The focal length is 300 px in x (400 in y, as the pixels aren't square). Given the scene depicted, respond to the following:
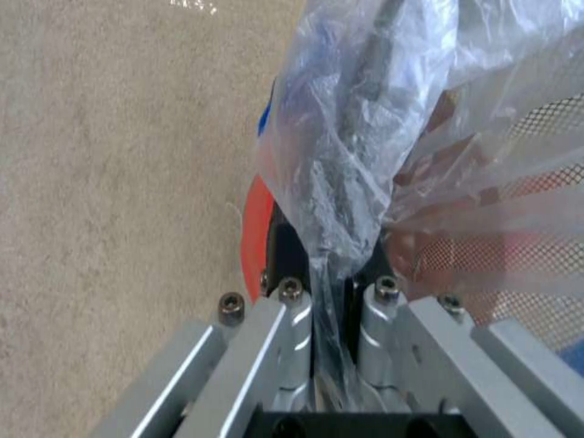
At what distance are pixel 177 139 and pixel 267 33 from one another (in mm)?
172

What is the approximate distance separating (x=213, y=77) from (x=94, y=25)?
153mm

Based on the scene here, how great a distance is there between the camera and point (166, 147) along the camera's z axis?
393 millimetres

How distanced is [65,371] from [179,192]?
21.4cm

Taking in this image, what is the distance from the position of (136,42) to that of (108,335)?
0.940ft

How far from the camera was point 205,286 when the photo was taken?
400 millimetres

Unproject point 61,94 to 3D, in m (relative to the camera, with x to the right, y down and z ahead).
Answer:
(-0.288, -0.117, 0.367)

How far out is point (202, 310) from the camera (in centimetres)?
39.8

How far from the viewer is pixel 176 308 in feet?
1.282

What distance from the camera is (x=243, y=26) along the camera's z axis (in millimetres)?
419

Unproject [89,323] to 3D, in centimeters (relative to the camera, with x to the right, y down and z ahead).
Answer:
(-25.3, 9.8, 36.8)

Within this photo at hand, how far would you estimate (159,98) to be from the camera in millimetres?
393

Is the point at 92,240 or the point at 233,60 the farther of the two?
the point at 233,60

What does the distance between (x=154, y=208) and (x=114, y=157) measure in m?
0.069

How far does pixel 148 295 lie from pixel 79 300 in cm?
8.0

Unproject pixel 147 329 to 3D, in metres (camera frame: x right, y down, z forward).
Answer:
(-0.187, 0.107, 0.382)

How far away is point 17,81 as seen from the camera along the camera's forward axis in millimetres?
356

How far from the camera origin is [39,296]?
35.6 cm

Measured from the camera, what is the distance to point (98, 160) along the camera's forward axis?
374 mm
